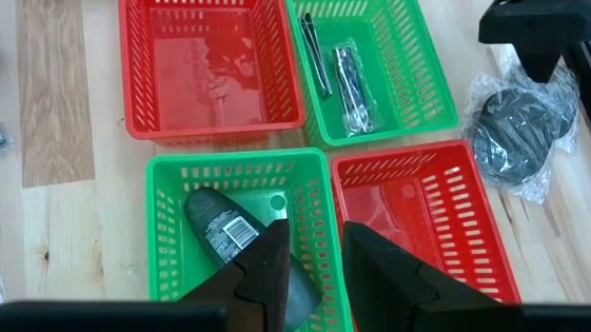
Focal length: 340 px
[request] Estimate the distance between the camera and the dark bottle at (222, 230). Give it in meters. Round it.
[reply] 0.22 m
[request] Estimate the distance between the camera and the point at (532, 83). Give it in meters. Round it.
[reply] 0.34 m
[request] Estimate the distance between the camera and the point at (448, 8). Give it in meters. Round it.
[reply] 0.38 m
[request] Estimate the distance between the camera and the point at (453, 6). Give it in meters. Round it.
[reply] 0.38 m
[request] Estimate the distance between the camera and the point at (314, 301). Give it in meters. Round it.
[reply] 0.21 m
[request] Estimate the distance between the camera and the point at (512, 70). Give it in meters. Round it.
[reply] 0.37 m
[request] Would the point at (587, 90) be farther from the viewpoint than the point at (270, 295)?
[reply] Yep
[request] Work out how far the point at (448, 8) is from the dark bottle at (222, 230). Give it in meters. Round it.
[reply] 0.34 m
